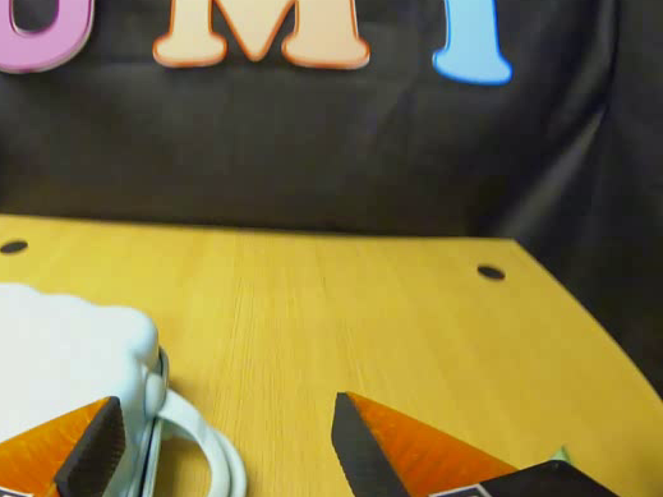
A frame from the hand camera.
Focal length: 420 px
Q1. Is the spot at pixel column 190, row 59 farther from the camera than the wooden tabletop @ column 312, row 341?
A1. Yes

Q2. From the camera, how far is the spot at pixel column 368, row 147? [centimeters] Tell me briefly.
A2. The z-distance from the camera to the spot at pixel column 368, row 147 is 69.4 centimeters.

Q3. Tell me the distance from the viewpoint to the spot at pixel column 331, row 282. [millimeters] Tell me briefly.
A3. The distance between the lens and the spot at pixel column 331, row 282 is 610 millimeters.

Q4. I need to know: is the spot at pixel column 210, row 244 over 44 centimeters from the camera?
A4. Yes

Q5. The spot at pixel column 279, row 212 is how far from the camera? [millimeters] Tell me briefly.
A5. The camera is separated from the spot at pixel column 279, row 212 by 744 millimeters.

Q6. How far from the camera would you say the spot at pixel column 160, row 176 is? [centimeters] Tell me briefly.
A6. The spot at pixel column 160, row 176 has a depth from the camera of 66.3 centimeters.

